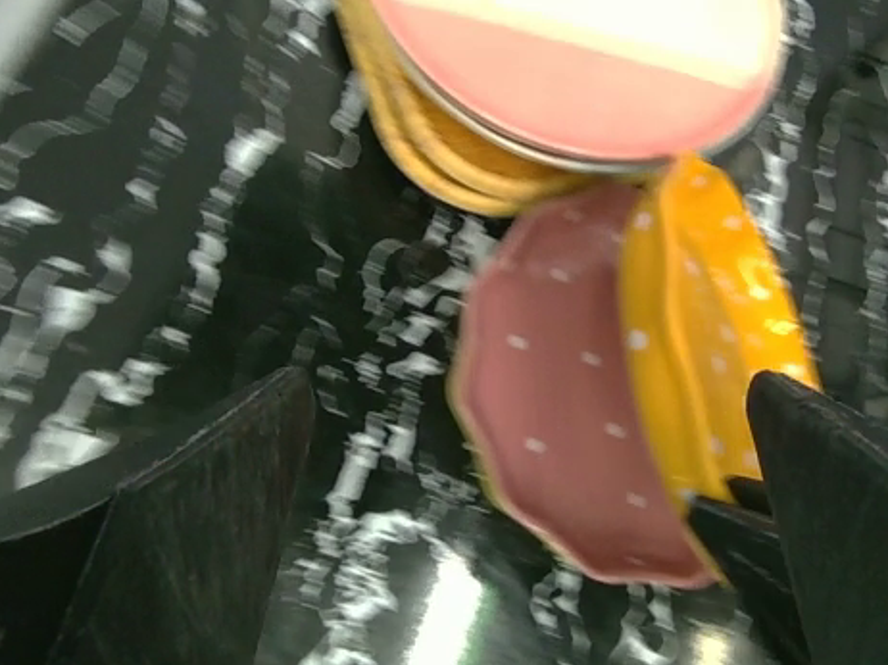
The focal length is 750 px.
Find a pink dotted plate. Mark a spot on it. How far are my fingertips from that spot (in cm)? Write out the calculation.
Where the fingertips would meet: pixel (535, 392), depth ≈ 14.9 cm
Pink dotted plate: pixel (539, 389), depth ≈ 35.4 cm
Forward = object depth - fingertip depth = 35.4 - 14.9 = 20.5 cm
Right of the fingertips ≈ -0.1 cm
Down from the fingertips ≈ 2.5 cm
Distance = √(forward² + right² + down²) = √(20.5² + (-0.1)² + 2.5²) = 20.7 cm
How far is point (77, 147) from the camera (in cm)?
34.8
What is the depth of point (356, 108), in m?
0.396
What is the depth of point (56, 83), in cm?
35.2
